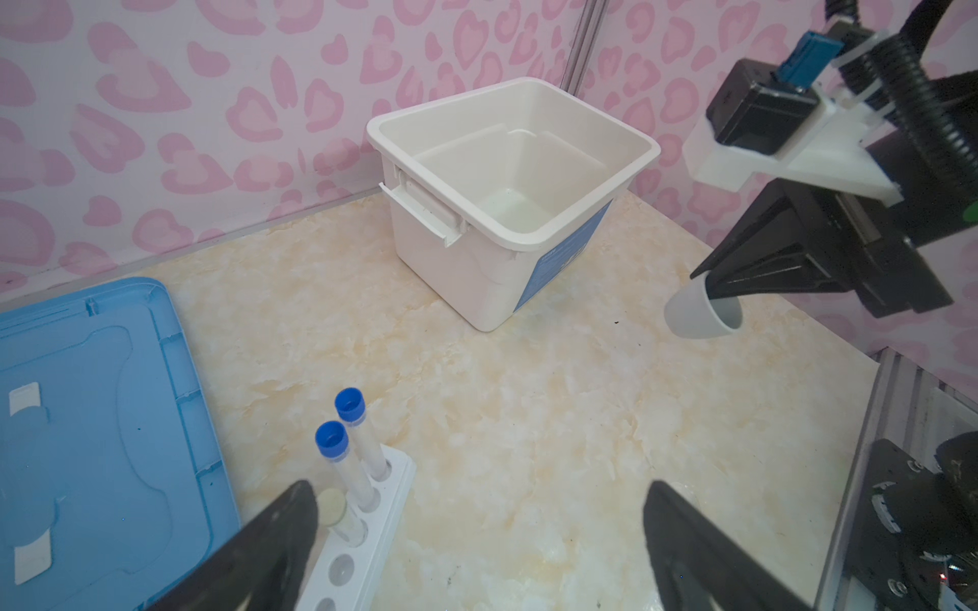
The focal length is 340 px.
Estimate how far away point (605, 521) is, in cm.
33.4
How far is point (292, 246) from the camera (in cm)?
47.7
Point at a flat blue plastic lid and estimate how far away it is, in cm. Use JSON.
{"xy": [107, 424], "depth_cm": 30.8}
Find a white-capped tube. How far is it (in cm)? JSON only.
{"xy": [332, 501], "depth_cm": 16.8}
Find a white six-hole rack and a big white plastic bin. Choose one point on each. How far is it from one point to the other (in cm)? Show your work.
White six-hole rack: pixel (370, 529), depth: about 25.8 cm
Big white plastic bin: pixel (450, 276), depth: about 41.1 cm
Gap across the image: about 19.7 cm
Depth gap = 41.1 - 25.8 = 15.3 cm
Straight-line distance = sqrt(gap across the image^2 + depth gap^2) = sqrt(19.7^2 + 15.3^2) = 24.9 cm
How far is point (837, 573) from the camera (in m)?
0.340
